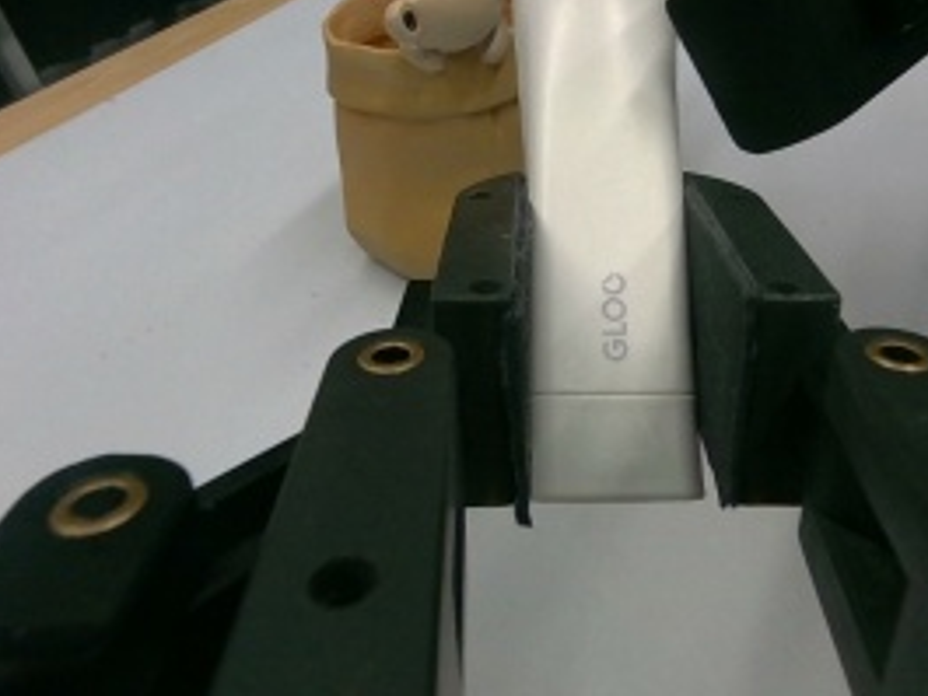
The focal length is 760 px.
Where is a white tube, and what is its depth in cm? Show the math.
Position in the image: (604, 204)
Edges: (525, 181), (679, 175)
Size in pixels = sqrt((679 - 525)**2 + (181 - 175)**2) = 154 px
Real size ~ 1.8 cm
Distance from the camera = focal length * real size / size in pixels = 760 * 1.8 / 154 = 8.9 cm
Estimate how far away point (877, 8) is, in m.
0.091
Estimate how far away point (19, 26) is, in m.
1.927
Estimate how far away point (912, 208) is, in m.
0.257
